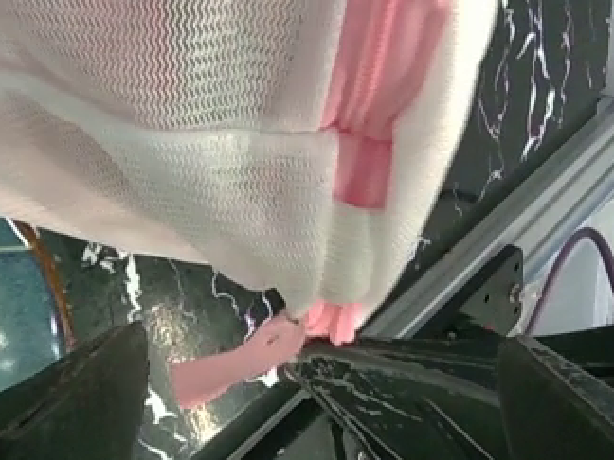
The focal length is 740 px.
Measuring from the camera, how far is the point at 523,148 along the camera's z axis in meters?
0.495

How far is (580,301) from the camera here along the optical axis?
2.157ft

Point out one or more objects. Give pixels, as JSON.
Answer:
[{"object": "bag", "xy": [143, 35]}]

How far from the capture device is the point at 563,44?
1.624ft

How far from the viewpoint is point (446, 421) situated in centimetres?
19.8

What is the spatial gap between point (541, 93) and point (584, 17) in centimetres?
6.8

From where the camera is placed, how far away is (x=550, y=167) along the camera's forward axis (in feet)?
1.792

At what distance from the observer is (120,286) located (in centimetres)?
27.7

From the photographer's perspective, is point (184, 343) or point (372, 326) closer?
point (184, 343)

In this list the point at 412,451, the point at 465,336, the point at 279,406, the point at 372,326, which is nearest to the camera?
the point at 412,451

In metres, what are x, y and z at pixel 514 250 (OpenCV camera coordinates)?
(0.144, 0.015, 0.508)

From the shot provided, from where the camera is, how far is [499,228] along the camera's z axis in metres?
0.499

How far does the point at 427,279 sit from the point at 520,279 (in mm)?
110

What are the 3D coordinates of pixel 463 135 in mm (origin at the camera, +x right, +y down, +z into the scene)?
(91, -55, 429)

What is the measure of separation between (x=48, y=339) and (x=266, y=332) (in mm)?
81

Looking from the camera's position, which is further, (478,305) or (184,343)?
(478,305)

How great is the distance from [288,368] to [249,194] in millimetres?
78

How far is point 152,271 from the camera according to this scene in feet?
0.939
